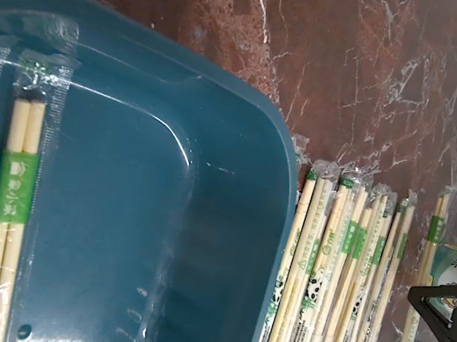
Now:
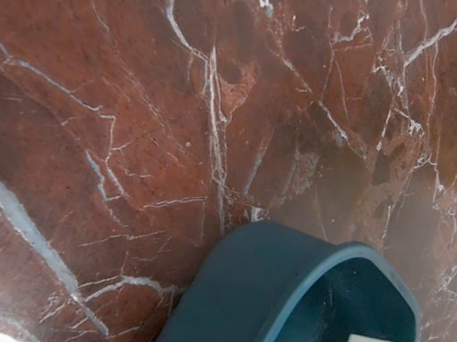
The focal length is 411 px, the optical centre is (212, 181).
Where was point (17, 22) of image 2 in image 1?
out of view
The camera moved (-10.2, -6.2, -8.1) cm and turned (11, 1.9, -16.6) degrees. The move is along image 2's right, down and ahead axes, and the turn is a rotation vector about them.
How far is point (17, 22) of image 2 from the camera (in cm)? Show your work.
Match in image 1: out of view, so can't triangulate
Depth by eye ~ 13.5 cm
